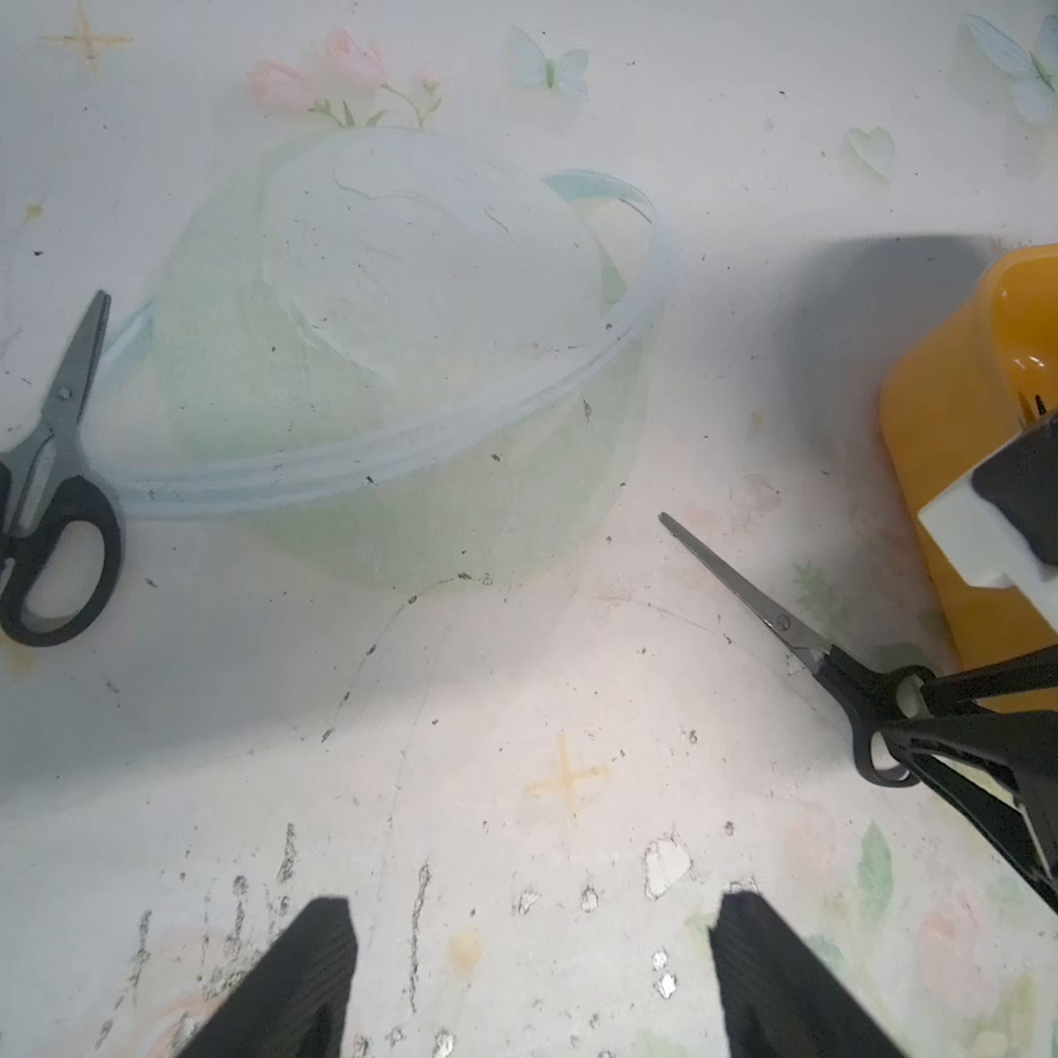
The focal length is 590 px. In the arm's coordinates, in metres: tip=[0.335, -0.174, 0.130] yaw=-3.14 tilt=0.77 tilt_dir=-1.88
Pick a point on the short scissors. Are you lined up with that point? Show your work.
Short scissors: at (8, 512)
Going straight down, the gripper lands at: (436, 806)
Error right in the image ≈ -0.140 m
Error up in the image ≈ 0.087 m
Image right, in the arm's axes = (cos(yaw), sin(yaw)) = (cos(-3.14), sin(-3.14)) = (-1.000, -0.002)
Image up, in the arm's axes = (-sin(yaw), cos(yaw)) = (0.002, -1.000)
Move = error right × image right + error up × image up = -0.140 × (-1.000, -0.002) + 0.087 × (0.002, -1.000) = (0.140, -0.087) m
Goal = tip + move = (0.335, -0.174) + (0.140, -0.087) = (0.475, -0.261) m
Length of the move = √(0.140² + (-0.087)²) = 0.165 m
Lined up (within 0.02 m)? 0.165 ≥ 0.02, so no
